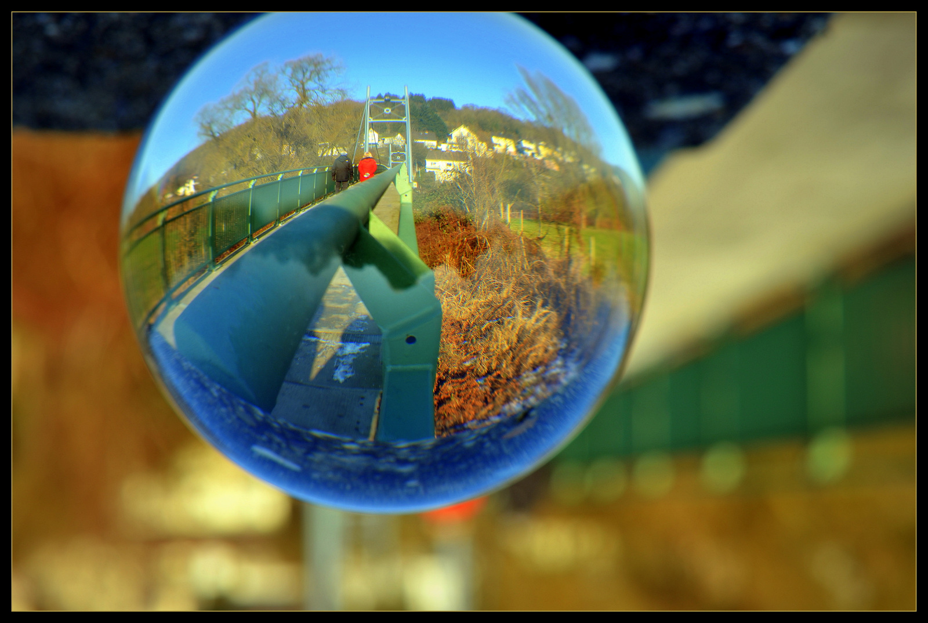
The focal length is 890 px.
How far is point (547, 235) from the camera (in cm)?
13.5
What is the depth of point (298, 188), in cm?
12.9
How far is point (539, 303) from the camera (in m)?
0.136
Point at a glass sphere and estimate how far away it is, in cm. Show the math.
Position in the image: (387, 254)
Opposite edges: (120, 258), (647, 247)
Size in the image = √((647 − 120)² + (258 − 247)²) = 527 px
Actual size ≈ 8.0 cm
Distance from the camera = focal length × actual size / size in the image = 890 × 8.0 / 527 = 13.5 cm
